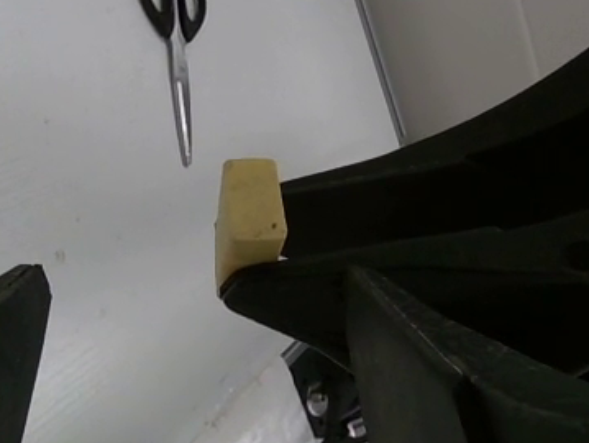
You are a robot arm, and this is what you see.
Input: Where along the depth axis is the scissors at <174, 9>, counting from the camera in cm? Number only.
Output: 47.5
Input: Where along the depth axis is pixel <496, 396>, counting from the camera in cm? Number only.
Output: 7.6
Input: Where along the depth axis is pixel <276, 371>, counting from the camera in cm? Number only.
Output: 52.5
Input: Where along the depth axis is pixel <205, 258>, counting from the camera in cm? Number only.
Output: 47.7
